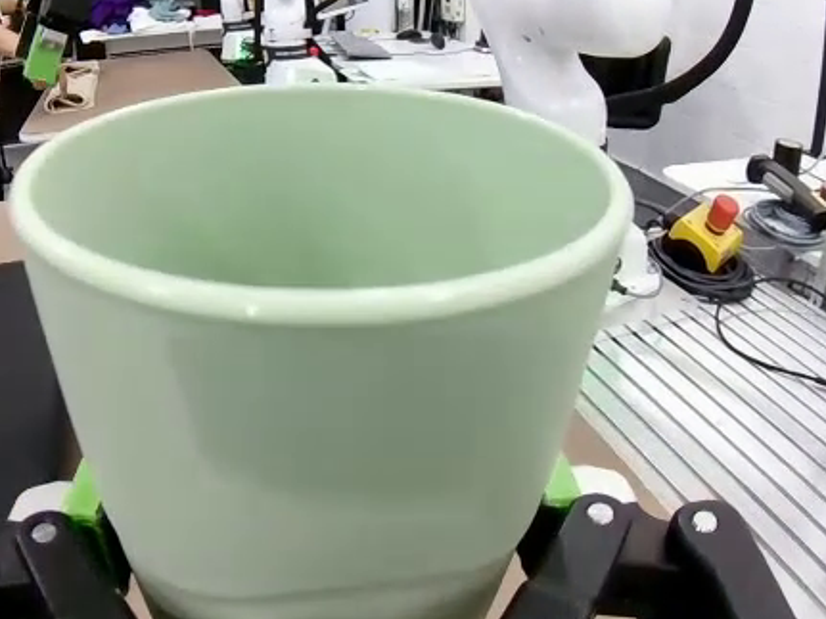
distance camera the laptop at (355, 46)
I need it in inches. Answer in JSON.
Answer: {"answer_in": 91.7}
